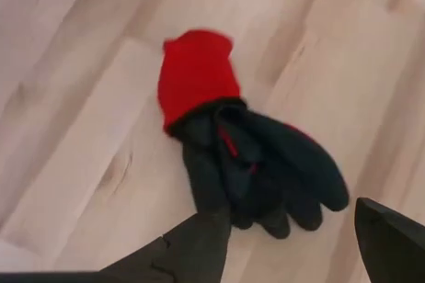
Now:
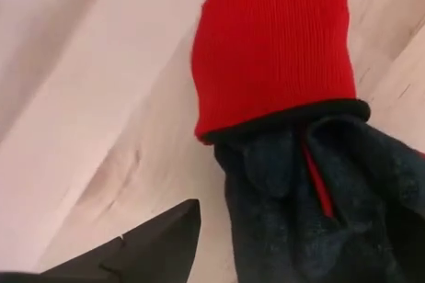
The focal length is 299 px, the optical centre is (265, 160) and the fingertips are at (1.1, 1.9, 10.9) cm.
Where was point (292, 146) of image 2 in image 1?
[210, 122]
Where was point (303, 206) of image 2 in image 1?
[223, 155]
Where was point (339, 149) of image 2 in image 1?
[237, 124]
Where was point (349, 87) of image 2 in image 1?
[233, 89]
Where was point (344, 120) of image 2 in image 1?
[233, 107]
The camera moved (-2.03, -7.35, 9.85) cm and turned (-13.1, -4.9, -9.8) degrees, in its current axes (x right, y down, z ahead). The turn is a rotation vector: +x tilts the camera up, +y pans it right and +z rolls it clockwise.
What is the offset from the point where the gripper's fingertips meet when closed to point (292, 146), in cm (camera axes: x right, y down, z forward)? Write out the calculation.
In image 1: (210, 122)
Lens distortion: small
Corrected for the turn = (210, 122) rotated by (13.1, 4.9, 9.8) degrees = (247, 43)
Parallax in y = 43 - 146 = -103 px
Pixels from centre = 43 - 160 = -117 px
Depth = (focal length * move down - pixels from centre * move ahead) / parallax = (299 * (-7.35) - (-117) * 9.85) / (-103) = (-2197.65 - (-1152.45)) / (-103) = -1045.2 / (-103) = 10.1 cm
Right of the camera = (x - centre x) * depth / focal length = (292 - 265) * 10.1 / 299 = 0.9 cm
Down from the camera = (y - centre y) * depth / focal length = (146 - 160) * 10.1 / 299 = -0.5 cm
Offset = (right, down, depth) - fingertips = (0.9, -0.5, 10.1) - (1.1, 1.9, 10.9) = (-0.2, -2.4, -0.8) cm
Would the fingertips close on that exact spot? no
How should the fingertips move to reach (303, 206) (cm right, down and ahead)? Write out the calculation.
In image 1: (223, 155)
Lens distortion: small
Corrected for the turn = (223, 155) rotated by (13.1, 4.9, 9.8) degrees = (255, 81)
Parallax in y = 81 - 206 = -125 px
Pixels from centre = 81 - 160 = -79 px
Depth = (focal length * move down - pixels from centre * move ahead) / parallax = (299 * (-7.35) - (-79) * 9.85) / (-125) = (-2197.65 - (-778.15)) / (-125) = -1419.5 / (-125) = 11.4 cm
Right of the camera = (x - centre x) * depth / focal length = (303 - 265) * 11.4 / 299 = 1.4 cm
Down from the camera = (y - centre y) * depth / focal length = (206 - 160) * 11.4 / 299 = 1.8 cm
Offset = (right, down, depth) - fingertips = (1.4, 1.8, 11.4) - (1.1, 1.9, 10.9) = (0.3, -0.1, 0.5) cm
Would the fingertips close on that exact spot? yes
